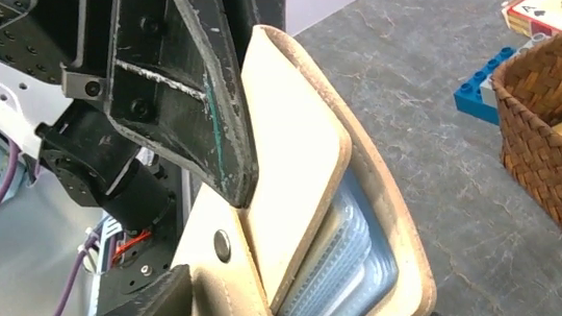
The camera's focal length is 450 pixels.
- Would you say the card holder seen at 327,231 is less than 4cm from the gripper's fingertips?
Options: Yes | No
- No
